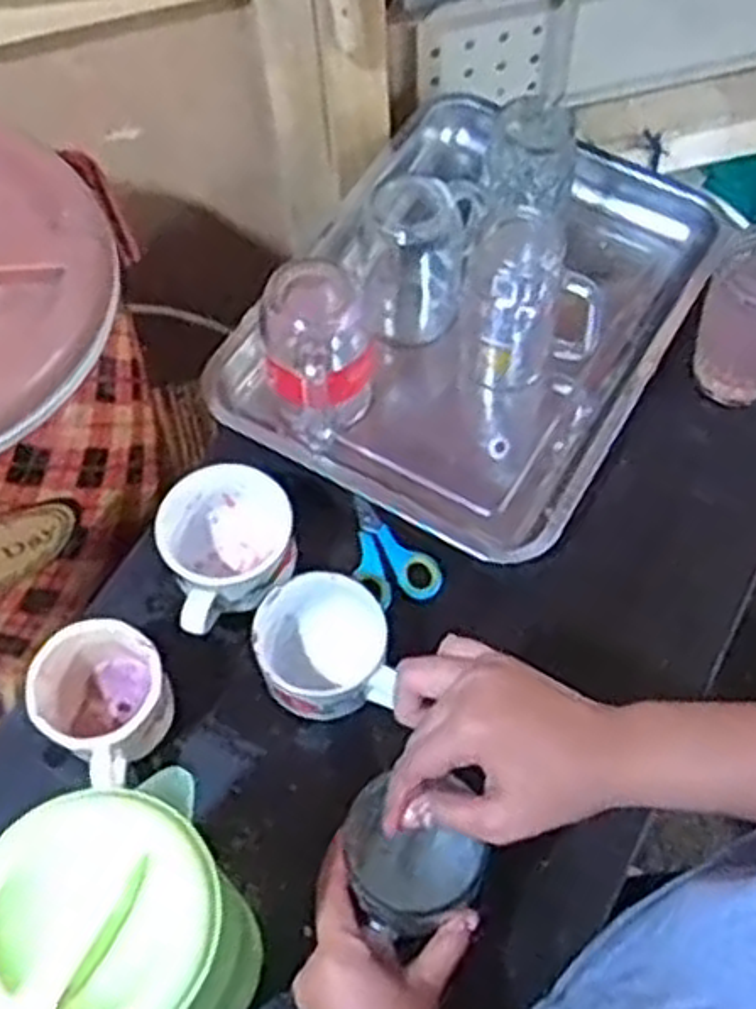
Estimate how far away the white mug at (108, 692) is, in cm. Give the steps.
Edges: (47, 639), (156, 748)
Real span ≈ 9.6 cm
Apparent span = √((156 − 47)² + (748 − 639)²) = 154 px
Focal length ≈ 1060 px
Depth = focal length × real span ÷ apparent span = 1060 × 9.6 ÷ 154 = 66.1 cm
